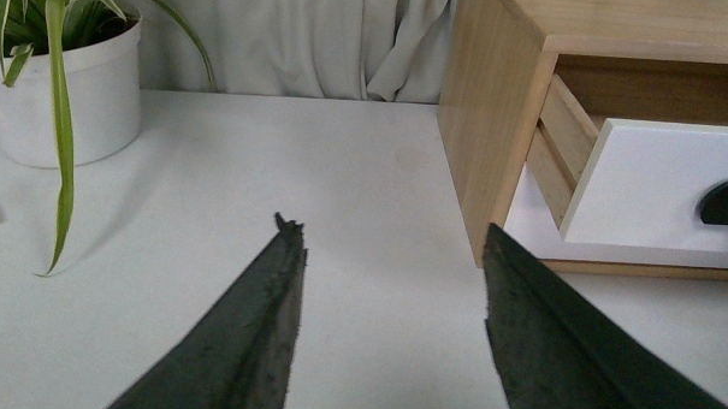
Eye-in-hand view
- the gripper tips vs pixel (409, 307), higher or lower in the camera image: higher
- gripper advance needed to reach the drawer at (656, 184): 12 centimetres
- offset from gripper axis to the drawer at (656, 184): 15 centimetres right, 7 centimetres down
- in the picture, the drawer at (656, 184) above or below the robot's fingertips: above
